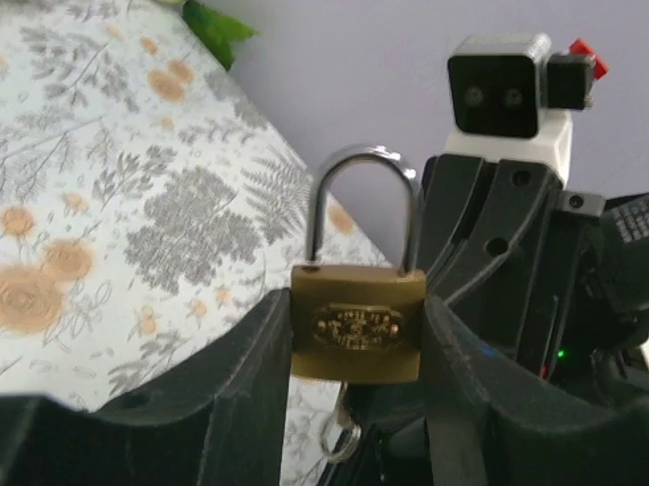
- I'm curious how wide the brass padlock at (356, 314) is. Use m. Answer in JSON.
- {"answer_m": 0.031}
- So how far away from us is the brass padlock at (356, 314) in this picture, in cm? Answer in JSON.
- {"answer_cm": 13.7}
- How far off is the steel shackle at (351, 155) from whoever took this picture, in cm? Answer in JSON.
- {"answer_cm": 13.6}
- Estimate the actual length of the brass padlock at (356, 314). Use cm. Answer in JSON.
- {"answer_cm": 6.5}
